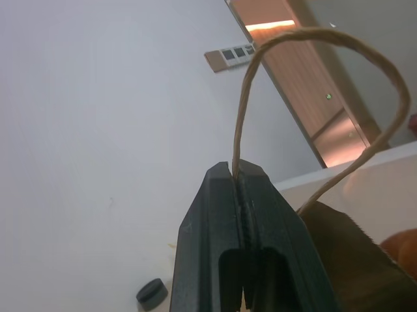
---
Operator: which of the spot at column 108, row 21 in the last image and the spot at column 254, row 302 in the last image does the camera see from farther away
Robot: spot at column 108, row 21 in the last image
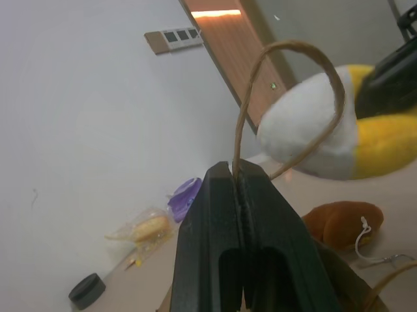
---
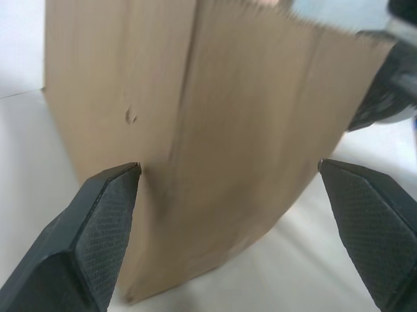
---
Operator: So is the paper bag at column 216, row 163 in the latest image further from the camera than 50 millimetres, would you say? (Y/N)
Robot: Y.
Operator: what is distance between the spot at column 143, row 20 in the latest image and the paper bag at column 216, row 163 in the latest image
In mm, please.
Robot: 48
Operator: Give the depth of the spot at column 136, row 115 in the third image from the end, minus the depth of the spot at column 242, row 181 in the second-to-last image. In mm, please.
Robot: 746
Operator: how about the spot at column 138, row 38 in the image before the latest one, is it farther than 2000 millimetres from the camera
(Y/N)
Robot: N.
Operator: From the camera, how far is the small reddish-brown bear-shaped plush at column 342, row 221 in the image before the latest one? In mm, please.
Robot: 285
